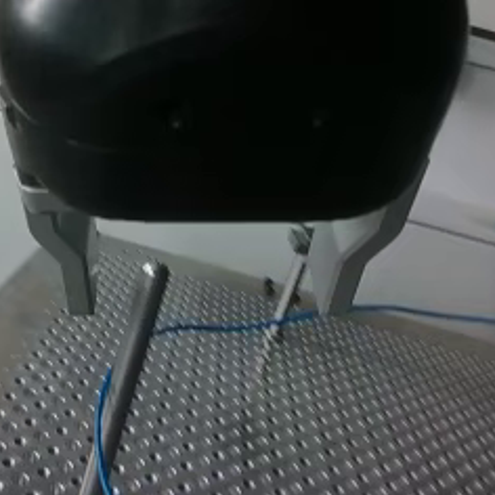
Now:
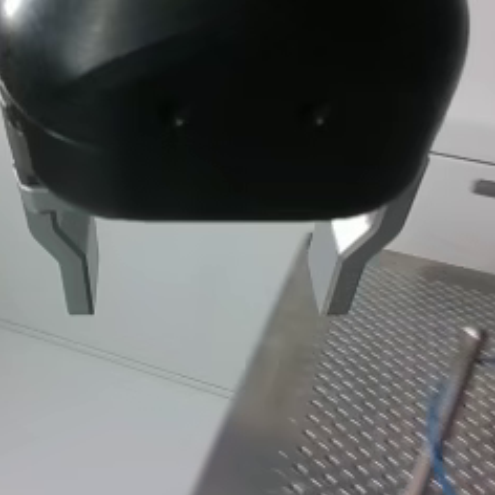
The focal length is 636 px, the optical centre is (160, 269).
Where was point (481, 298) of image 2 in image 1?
[229, 294]
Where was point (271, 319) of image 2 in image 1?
out of view
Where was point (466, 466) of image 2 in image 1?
[179, 463]
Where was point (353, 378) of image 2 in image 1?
[68, 368]
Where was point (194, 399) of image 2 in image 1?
out of view
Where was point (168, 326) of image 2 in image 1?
out of view
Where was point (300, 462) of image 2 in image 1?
out of view
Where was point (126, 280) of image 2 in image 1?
out of view
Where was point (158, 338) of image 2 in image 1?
out of view
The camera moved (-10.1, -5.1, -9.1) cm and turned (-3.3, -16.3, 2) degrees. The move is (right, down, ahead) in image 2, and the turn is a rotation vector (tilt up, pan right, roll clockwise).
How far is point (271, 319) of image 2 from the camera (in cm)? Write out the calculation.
In image 1: out of view, so can't triangulate
Depth ≈ 63.2 cm
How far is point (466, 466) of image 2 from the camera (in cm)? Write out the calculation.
In image 1: (179, 463)
Lens distortion: small
With the camera's turn undone = (179, 463) rotated by (3.3, 16.3, -2) degrees = (371, 428)
Disparity in x = 371 - 466 = -95 px
Pixels from centre = 371 - 160 = 211 px
Depth = (focal length · move right - pixels from centre · move ahead) / disparity = (636 · (-10.1) - 211 · (-9.1)) / (-95) = (-6423.6 - (-1920.1)) / (-95) = -4503.5 / (-95) = 47.4 cm
